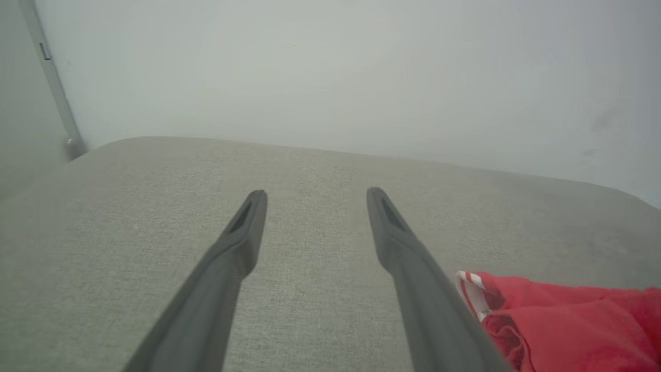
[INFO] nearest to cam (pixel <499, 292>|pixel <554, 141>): Pixel <499, 292>.
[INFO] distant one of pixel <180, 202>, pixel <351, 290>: Pixel <180, 202>.
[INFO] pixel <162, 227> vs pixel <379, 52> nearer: Pixel <162, 227>.
